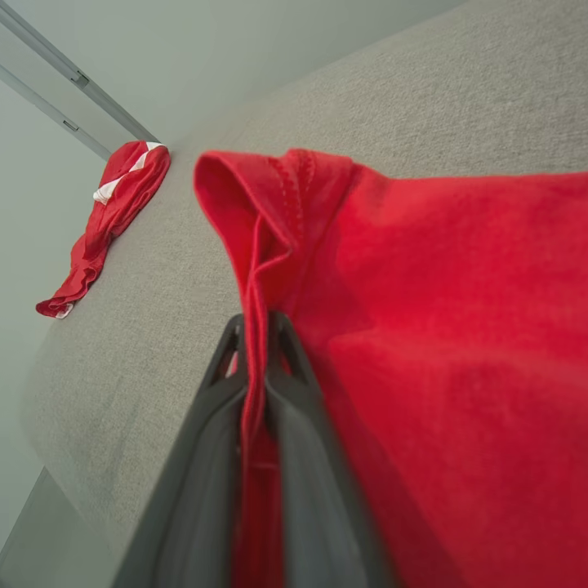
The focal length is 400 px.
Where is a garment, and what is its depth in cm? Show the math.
Position in the image: (136, 166)
Edge pixels: (63, 317), (149, 142)
Span in the image = sqrt((149 - 63)^2 + (317 - 142)^2) = 195 px
Real span ≈ 25.7 cm
Distance = focal length * real span / span in the image = 400 * 25.7 / 195 = 52.7 cm
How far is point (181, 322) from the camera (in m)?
0.30
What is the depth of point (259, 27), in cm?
62.5
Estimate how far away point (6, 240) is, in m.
0.79
